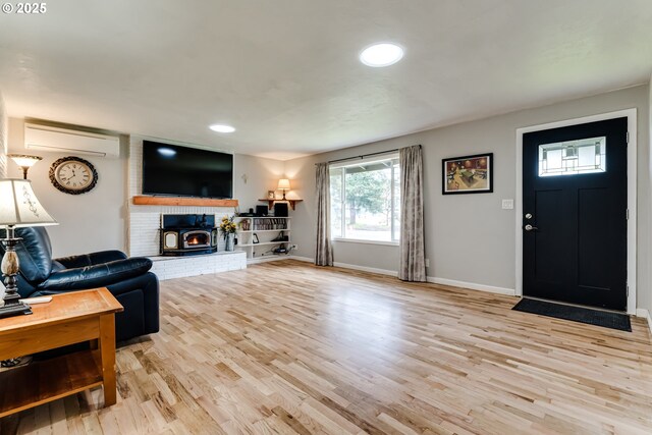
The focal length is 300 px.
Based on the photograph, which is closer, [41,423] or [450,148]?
[41,423]

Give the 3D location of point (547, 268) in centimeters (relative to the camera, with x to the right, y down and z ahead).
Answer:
(273, 63, 369)

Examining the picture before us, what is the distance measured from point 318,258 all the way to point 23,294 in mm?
4678

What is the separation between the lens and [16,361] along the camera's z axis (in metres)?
2.14

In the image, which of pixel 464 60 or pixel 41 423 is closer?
pixel 41 423

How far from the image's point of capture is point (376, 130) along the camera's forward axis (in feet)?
15.6

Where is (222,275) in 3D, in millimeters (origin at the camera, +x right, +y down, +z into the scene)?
(-1832, 1029, 5305)

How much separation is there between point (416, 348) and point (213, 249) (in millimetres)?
4511

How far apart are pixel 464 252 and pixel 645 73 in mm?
2626

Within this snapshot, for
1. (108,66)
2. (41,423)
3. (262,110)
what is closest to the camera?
(41,423)

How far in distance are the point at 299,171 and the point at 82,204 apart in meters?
4.02

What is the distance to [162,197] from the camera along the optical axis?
17.5ft

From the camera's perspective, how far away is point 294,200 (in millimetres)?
6910

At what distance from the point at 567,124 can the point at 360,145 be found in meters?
3.11

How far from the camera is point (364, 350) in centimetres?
238

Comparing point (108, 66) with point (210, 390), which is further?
point (108, 66)

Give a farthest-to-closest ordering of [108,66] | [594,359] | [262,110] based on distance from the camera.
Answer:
1. [262,110]
2. [108,66]
3. [594,359]

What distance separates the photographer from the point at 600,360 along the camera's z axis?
2225mm

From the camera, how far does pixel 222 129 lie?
4.73 m

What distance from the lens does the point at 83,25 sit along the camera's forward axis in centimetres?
210

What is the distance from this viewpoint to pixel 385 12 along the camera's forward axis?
1956mm

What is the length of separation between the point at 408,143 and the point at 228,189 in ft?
12.1

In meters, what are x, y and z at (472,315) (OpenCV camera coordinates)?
(1.56, 1.04, 3.20)
